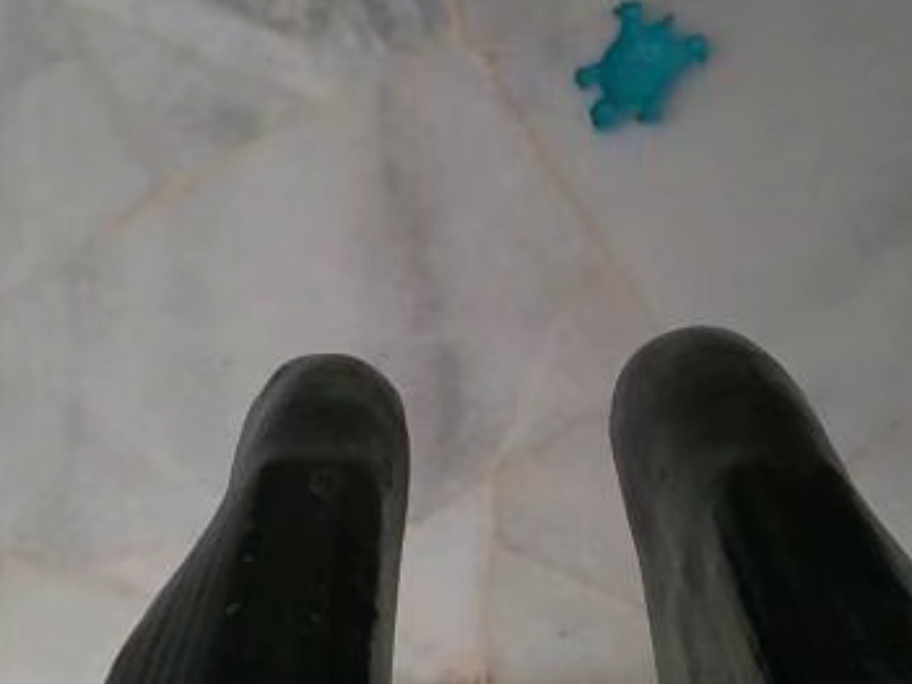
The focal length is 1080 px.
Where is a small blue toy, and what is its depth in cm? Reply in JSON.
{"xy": [640, 63], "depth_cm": 74.5}
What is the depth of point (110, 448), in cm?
80.0
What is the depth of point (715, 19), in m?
0.769
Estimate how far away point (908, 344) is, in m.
0.692
